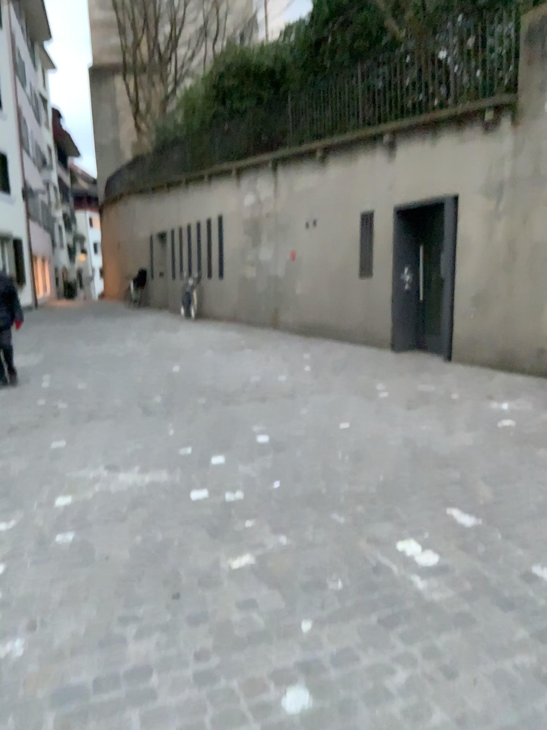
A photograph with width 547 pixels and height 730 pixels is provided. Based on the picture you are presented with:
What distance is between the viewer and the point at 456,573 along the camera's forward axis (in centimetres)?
246

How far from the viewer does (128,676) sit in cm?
195

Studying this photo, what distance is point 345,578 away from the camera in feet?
8.13

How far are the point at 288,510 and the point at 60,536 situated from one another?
1185 millimetres

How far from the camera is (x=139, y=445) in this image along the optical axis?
4645mm

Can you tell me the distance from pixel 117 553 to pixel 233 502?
29.8 inches

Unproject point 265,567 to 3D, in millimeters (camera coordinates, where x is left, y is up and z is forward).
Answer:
(32, -910, 2633)

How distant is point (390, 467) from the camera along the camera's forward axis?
380 centimetres

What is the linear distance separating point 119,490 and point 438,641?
2.25 m

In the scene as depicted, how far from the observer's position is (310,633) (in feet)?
6.95

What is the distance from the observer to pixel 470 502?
3172 millimetres

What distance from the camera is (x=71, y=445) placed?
4.77 metres

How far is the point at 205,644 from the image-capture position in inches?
82.4

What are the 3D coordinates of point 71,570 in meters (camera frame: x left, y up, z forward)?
(0.90, -0.96, 2.74)

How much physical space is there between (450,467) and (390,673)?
1.99 metres

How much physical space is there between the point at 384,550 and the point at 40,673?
146 centimetres

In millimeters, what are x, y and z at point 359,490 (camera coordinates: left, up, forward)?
(-493, -758, 3457)
